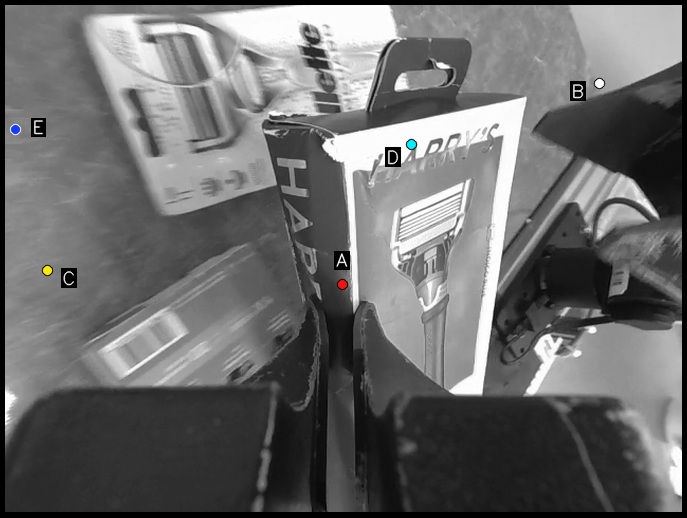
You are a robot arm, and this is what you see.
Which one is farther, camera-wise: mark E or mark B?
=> mark B
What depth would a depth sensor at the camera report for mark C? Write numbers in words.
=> eight inches
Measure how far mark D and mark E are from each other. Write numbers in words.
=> eight inches
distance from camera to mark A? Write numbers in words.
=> five inches
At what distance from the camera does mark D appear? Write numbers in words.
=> five inches
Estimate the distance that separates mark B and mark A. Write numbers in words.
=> twenty-three inches
